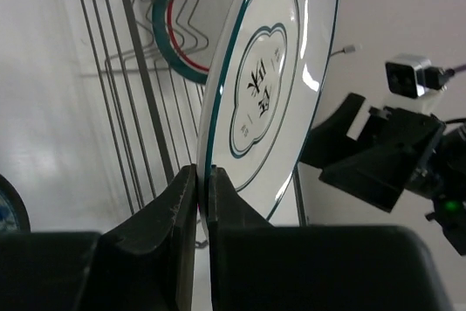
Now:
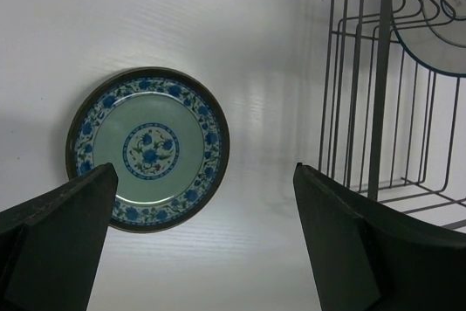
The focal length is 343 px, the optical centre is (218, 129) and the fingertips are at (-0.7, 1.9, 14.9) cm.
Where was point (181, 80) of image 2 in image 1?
out of view
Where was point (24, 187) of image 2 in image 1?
out of view
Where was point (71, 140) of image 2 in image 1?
out of view
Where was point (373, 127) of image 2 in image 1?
[159, 149]
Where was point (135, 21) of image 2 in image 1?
out of view
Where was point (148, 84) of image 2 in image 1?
out of view
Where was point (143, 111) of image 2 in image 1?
out of view
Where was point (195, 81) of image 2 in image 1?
out of view
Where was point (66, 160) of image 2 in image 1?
out of view
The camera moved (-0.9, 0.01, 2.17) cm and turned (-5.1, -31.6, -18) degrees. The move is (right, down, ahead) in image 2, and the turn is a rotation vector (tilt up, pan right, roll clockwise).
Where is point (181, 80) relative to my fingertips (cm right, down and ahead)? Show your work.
Same point in image 1: out of view, so can't triangulate
Depth by eye ~ 31.4 cm
Right of the camera = (x - centre x) * depth / focal length = (181 - 218) * 31.4 / 343 = -3.4 cm
Down from the camera = (y - centre y) * depth / focal length = (80 - 129) * 31.4 / 343 = -4.5 cm
From the fingertips = (right, down, depth) - fingertips = (-3.4, -4.5, 31.4) - (-0.7, 1.9, 14.9) = (-2.7, -6.4, 16.5) cm
Between the fingers? no
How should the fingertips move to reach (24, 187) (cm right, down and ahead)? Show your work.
Same point in image 1: out of view, so can't triangulate
Depth by eye ~ 27.5 cm
Right of the camera ~ -15.7 cm
Down from the camera ~ 4.7 cm
From the fingertips = (right, down, depth) - fingertips = (-15.7, 4.7, 27.5) - (-0.7, 1.9, 14.9) = (-15.0, 2.8, 12.6) cm
Between the fingers? no
